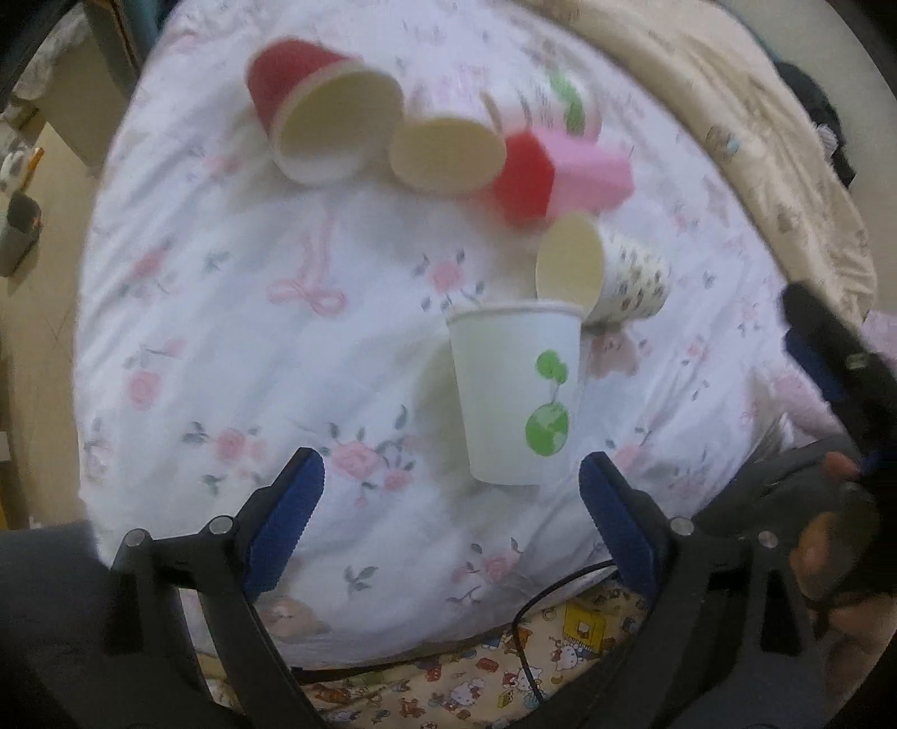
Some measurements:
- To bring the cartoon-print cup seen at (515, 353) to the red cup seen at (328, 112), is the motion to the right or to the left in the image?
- left
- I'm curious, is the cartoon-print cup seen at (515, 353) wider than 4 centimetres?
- yes
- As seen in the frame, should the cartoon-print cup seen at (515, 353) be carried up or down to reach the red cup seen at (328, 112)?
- up
